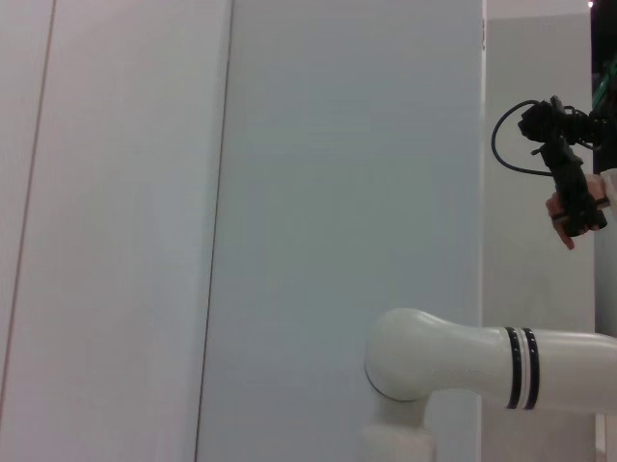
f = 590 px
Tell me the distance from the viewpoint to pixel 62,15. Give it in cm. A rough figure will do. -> 54cm.
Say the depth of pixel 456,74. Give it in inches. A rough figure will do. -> 31in.
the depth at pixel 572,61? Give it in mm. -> 1684mm.
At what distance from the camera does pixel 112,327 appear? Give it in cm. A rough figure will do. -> 62cm.
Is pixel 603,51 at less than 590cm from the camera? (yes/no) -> Yes.
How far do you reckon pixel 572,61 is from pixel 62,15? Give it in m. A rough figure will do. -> 1.54m.
